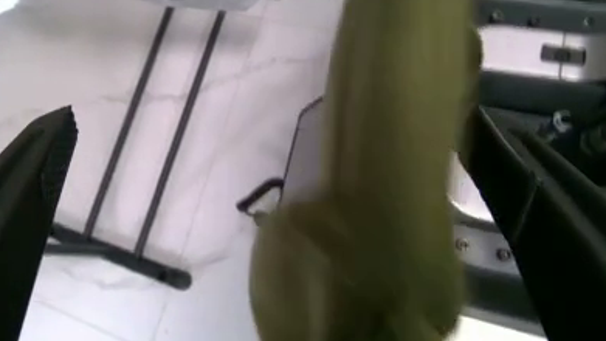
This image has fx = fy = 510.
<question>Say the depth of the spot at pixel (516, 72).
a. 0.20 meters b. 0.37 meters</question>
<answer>b. 0.37 meters</answer>
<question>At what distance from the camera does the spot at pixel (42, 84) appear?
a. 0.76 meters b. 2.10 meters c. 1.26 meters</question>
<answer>c. 1.26 meters</answer>
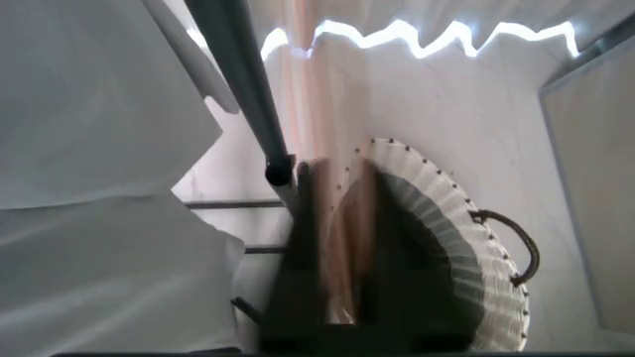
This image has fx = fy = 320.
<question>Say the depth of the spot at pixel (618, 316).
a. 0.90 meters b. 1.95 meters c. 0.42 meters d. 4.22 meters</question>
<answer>a. 0.90 meters</answer>
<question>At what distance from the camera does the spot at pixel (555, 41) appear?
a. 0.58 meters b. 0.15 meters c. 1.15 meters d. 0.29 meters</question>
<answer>c. 1.15 meters</answer>
